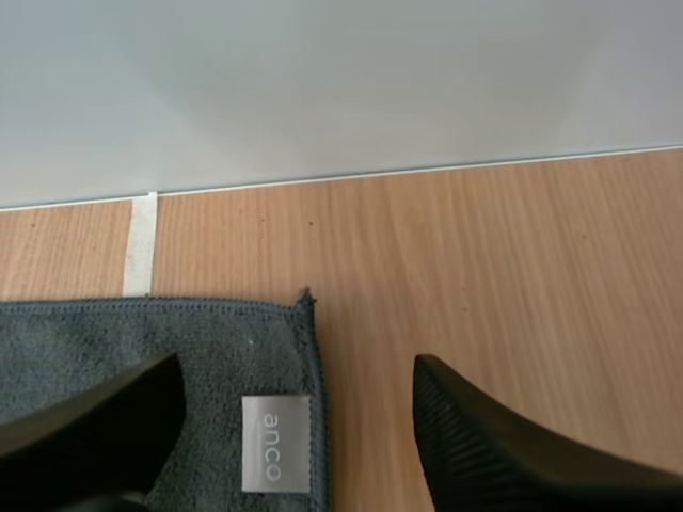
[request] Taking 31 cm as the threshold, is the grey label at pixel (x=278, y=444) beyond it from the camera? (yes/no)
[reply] No.
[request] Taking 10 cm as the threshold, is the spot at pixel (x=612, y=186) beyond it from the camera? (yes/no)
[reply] Yes.
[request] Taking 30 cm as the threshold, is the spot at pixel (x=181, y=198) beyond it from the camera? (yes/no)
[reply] No.
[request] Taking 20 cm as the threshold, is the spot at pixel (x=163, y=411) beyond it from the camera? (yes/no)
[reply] No.
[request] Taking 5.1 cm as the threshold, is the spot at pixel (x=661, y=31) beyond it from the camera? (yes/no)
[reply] Yes.
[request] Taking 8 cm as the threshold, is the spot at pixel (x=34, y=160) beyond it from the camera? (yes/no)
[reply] Yes.
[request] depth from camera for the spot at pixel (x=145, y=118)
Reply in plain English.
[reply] About 12.5 cm from the camera.
